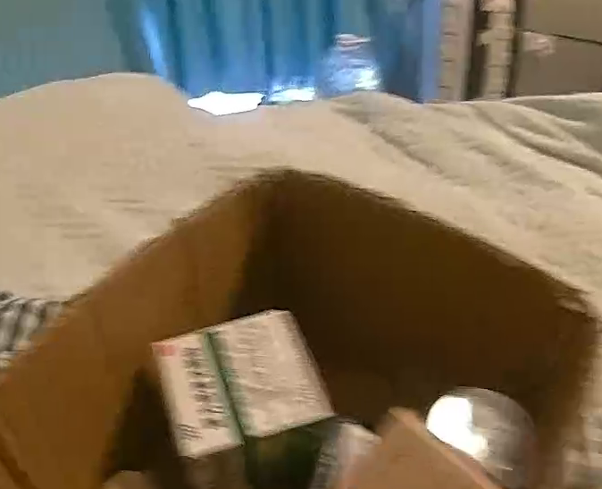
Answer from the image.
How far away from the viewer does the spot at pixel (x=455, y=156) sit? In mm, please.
652
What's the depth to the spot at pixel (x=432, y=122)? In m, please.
0.711
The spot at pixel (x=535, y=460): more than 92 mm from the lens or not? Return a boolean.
true
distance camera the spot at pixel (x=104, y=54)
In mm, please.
1605
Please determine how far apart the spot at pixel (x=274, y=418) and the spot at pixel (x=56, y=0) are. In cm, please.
143.4
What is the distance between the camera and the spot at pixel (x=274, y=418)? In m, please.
0.262
